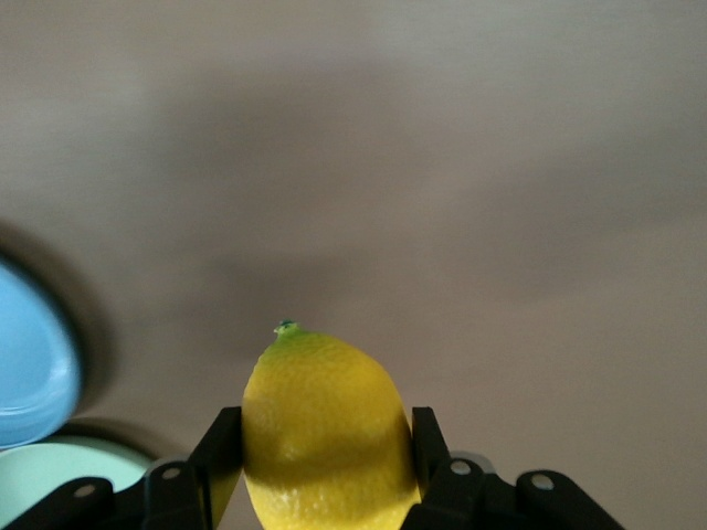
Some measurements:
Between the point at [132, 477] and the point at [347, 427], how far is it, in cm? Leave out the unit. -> 34.2
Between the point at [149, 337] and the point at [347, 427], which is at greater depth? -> point at [149, 337]
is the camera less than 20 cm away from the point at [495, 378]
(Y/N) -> N.
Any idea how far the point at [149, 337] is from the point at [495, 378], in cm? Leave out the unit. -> 27.3
